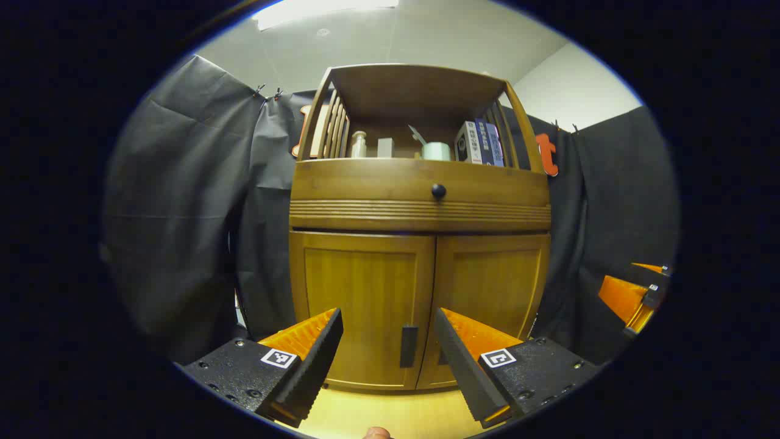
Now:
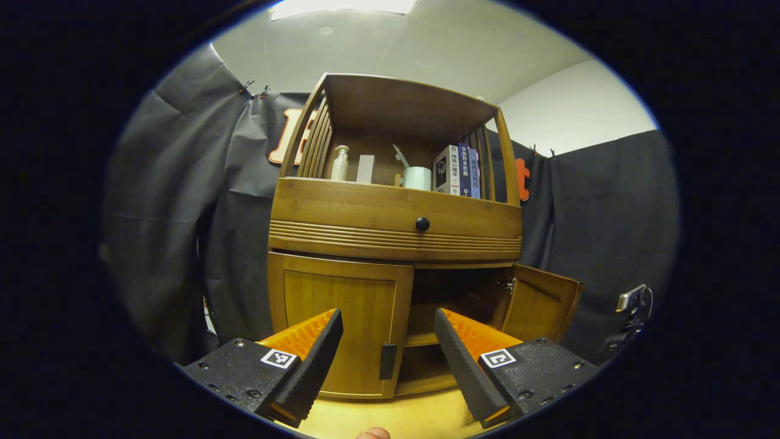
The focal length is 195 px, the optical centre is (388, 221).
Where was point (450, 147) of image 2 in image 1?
[466, 124]
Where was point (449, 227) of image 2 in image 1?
[468, 194]
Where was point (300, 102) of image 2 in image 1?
[315, 99]
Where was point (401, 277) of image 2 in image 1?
[421, 250]
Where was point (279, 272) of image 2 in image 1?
[299, 251]
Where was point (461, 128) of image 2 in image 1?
[475, 105]
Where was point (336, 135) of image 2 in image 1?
[354, 124]
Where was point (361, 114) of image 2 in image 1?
[374, 102]
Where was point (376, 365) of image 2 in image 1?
[397, 351]
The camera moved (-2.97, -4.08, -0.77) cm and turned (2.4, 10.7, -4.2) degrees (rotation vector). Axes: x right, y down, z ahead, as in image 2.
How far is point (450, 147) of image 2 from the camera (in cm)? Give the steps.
Match in image 1: (466, 124)
Lens distortion: too large to triangulate
Depth by eye ≈ 60.5 cm
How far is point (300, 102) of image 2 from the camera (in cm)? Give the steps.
Match in image 1: (315, 99)
Lens distortion: too large to triangulate
Depth by eye ≈ 70.1 cm
